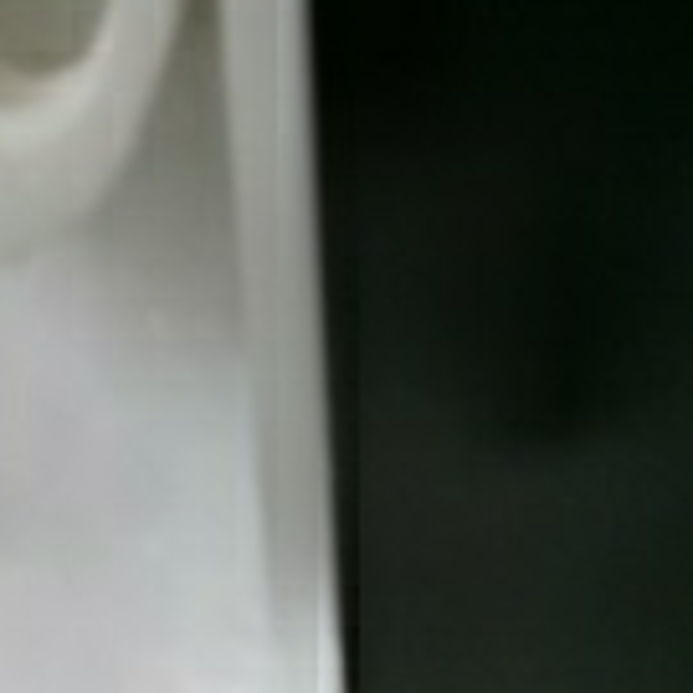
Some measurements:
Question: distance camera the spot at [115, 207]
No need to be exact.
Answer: About 10cm

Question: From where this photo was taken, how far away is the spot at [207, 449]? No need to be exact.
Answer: About 11cm

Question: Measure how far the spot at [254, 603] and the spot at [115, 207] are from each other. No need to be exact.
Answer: About 4cm

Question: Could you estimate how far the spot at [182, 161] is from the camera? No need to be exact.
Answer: About 10cm

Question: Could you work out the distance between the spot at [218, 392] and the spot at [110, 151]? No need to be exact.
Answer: About 2cm

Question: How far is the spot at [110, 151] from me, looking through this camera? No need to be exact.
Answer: About 10cm

